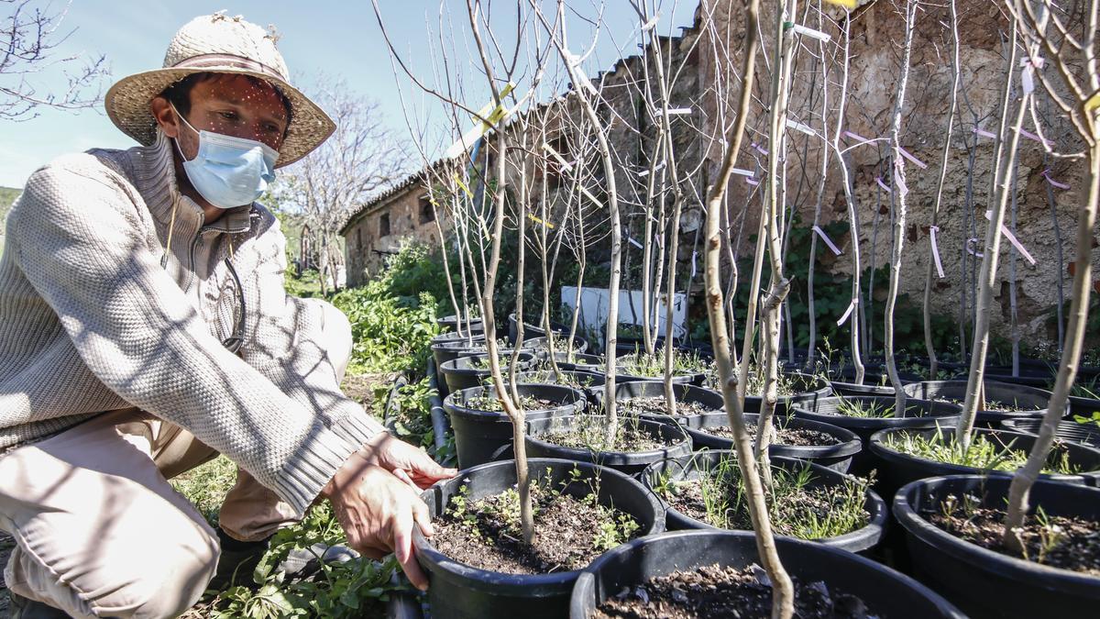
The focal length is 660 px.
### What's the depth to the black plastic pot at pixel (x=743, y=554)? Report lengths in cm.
Approx. 67.3 cm.

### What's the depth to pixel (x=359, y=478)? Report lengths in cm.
Approx. 74.1 cm.

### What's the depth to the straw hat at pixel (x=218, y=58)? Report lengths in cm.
Approx. 90.1 cm.

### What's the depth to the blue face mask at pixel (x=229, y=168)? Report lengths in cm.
Approx. 92.8 cm.

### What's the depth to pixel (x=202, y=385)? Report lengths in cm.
Approx. 74.4 cm.

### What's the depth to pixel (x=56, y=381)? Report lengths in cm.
Approx. 79.3 cm.

